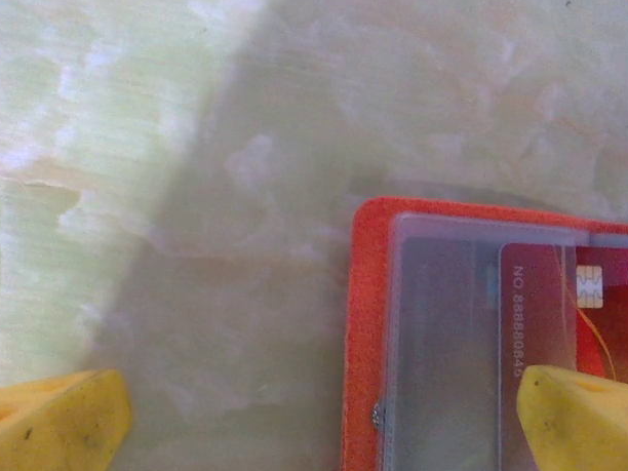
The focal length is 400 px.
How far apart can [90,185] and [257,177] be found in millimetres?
39

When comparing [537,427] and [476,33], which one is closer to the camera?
[537,427]

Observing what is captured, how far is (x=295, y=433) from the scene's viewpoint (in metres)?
0.10

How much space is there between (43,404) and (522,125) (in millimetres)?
136

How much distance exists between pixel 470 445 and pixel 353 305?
45 mm

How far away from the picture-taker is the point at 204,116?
0.10 metres

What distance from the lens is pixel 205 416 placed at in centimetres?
9.7

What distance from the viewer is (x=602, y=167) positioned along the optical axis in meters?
0.12

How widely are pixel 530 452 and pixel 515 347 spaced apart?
26mm

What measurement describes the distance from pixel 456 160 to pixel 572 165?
39mm

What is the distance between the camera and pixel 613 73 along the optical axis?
12.8 centimetres

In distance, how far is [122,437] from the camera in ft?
0.30

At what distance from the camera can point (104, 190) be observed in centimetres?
9.5

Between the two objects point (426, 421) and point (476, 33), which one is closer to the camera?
point (426, 421)

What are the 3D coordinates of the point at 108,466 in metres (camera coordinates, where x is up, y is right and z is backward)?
(-0.053, -0.047, -0.092)

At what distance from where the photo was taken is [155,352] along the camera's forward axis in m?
0.10

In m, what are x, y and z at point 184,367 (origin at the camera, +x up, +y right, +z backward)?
(-0.032, -0.031, -0.096)

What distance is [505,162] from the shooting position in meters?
0.12

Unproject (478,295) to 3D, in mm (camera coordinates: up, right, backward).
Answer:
(-15, 41, -100)
